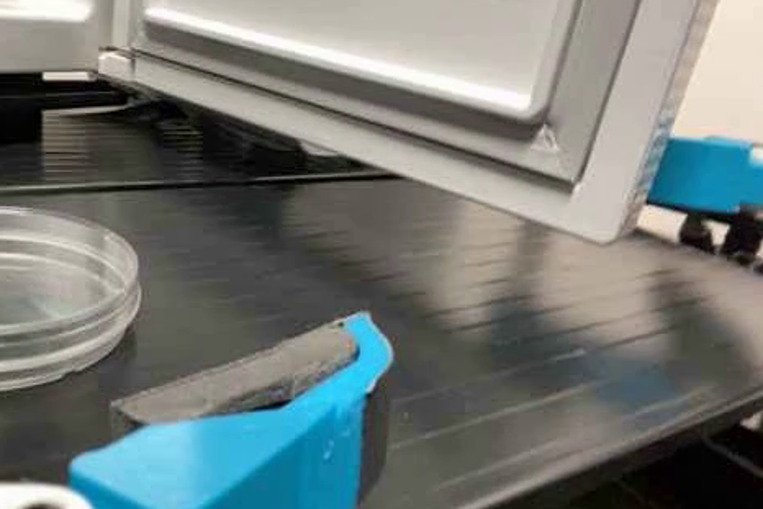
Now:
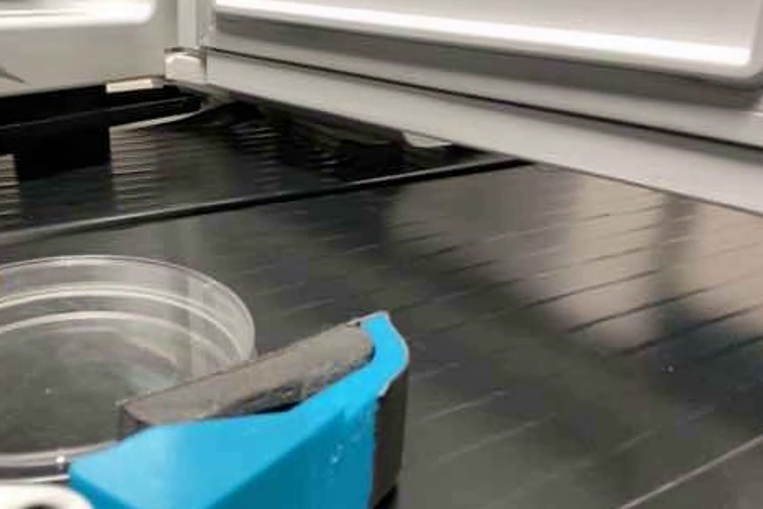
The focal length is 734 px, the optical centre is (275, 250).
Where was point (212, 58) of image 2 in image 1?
[140, 60]
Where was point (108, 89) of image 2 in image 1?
[45, 77]
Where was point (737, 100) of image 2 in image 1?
[522, 135]
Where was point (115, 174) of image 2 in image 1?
[44, 152]
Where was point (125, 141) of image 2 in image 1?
[56, 125]
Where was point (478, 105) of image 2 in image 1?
[348, 122]
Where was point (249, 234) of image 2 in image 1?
[154, 210]
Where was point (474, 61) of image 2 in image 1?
[345, 86]
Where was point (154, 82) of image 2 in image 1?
[88, 75]
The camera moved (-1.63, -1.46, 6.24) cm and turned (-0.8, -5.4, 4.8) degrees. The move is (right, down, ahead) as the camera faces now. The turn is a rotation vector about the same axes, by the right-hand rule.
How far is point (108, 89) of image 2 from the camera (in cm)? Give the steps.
In image 1: (45, 77)
Lens distortion: small
Corrected for the turn = (45, 77) rotated by (0.8, 5.4, -4.8) degrees = (105, 87)
Parallax in x = 105 - 108 = -3 px, too small to triangulate
Depth ≈ 42.3 cm
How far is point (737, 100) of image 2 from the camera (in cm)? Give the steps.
In image 1: (522, 135)
Lens distortion: small
Corrected for the turn = (522, 135) rotated by (0.8, 5.4, -4.8) degrees = (591, 96)
Parallax in x = 591 - 737 = -146 px
Pixels from centre = 591 - 275 = 316 px
Depth = (focal length × move right - pixels from centre × move ahead) / parallax = (734 × (-1.63) - 316 × 6.24) / (-146) = (-1196.42 - 1971.84) / (-146) = -3168.26 / (-146) = 21.7 cm
